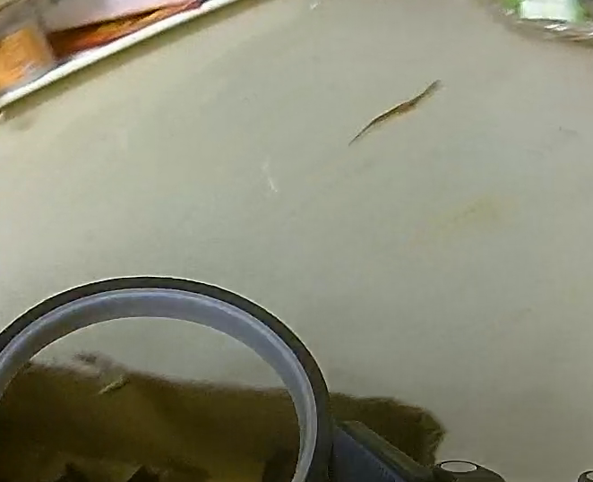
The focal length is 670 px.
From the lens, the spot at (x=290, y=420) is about 20.8 centimetres away.
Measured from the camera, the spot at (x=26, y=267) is 35.6 centimetres away.
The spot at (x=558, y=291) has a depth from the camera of 31.0 centimetres.
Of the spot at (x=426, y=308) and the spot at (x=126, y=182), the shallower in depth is the spot at (x=426, y=308).
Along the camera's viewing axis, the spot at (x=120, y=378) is 21.1 centimetres out.
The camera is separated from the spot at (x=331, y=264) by 33.6 centimetres.
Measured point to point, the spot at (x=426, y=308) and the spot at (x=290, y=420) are 12.4 centimetres apart.
